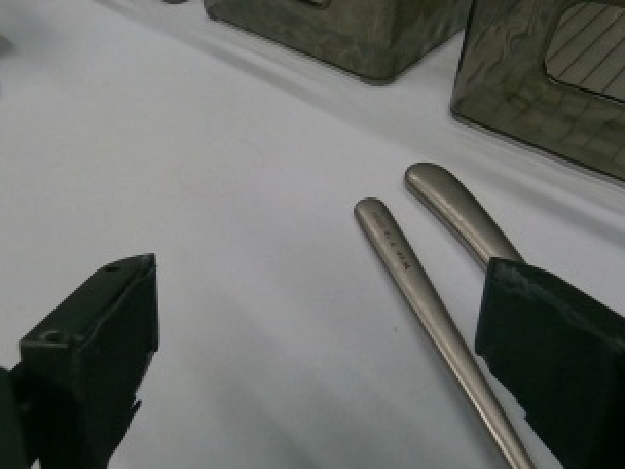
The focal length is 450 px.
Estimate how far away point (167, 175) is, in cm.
20.3
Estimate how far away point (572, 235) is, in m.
0.158
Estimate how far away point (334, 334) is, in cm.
14.4
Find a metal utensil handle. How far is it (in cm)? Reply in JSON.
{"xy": [438, 190], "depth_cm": 17.3}
